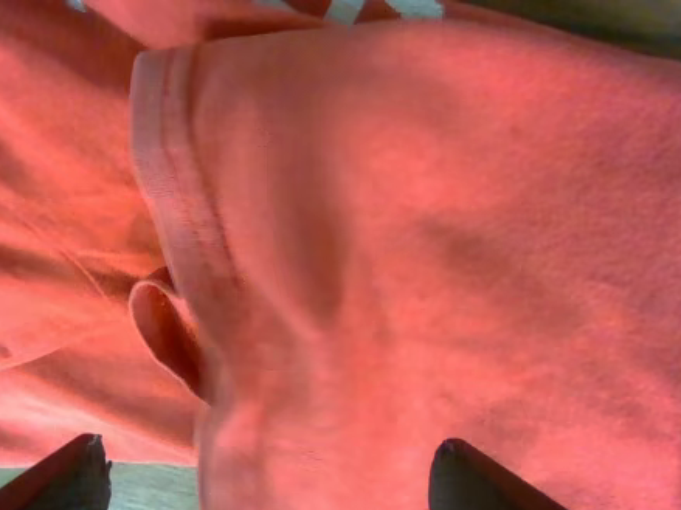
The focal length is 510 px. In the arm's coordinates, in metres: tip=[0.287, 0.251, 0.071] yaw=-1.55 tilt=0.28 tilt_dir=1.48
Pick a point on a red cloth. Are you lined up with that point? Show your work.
Red cloth: at (461, 194)
Spot straight below the gripper: (325, 323)
Offset right in the picture ≈ 0.033 m
Offset up in the picture ≈ 0.038 m
Picture right, in the arm's axes = (cos(yaw), sin(yaw)) = (cos(-1.55), sin(-1.55)) = (0.021, -1.000)
Picture up, in the arm's axes = (-sin(yaw), cos(yaw)) = (1.000, 0.021)
Move = offset right × picture right + offset up × picture up = 0.033 × (0.021, -1.000) + 0.038 × (1.000, 0.021) = (0.039, -0.032) m
New position = tip + move = (0.287, 0.251) + (0.039, -0.032) = (0.326, 0.219) m
Length of the move = √(0.039² + (-0.032)²) = 0.050 m
Lined up (within 0.02 m)? 0.050 ≥ 0.02, so no
